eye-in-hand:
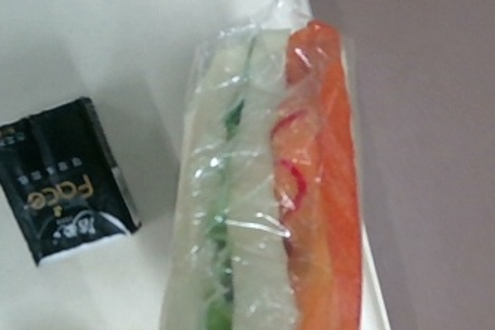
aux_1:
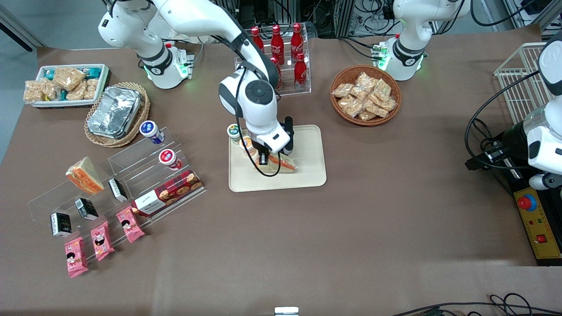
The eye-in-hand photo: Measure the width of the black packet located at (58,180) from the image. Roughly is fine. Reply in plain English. The width across the black packet located at (58,180) works out to 5 centimeters.
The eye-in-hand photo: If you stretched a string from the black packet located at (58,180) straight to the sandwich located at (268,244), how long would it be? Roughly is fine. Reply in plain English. The direct distance between the black packet located at (58,180) and the sandwich located at (268,244) works out to 21 centimeters.
